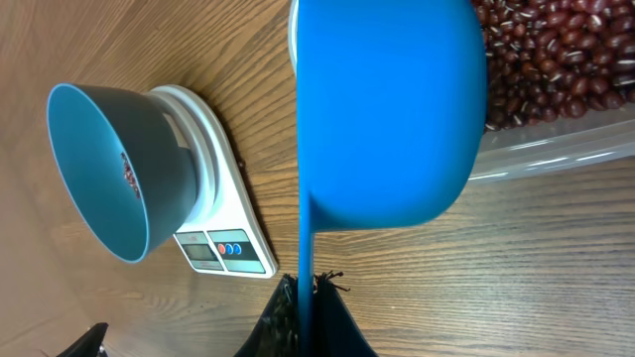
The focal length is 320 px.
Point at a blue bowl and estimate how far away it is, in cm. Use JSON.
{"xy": [102, 138], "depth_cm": 34.5}
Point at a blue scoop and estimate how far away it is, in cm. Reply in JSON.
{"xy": [393, 65], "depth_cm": 8.3}
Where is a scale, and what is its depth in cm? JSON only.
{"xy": [219, 237], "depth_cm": 34.9}
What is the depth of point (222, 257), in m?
0.366
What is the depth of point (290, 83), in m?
0.259
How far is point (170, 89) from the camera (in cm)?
31.3
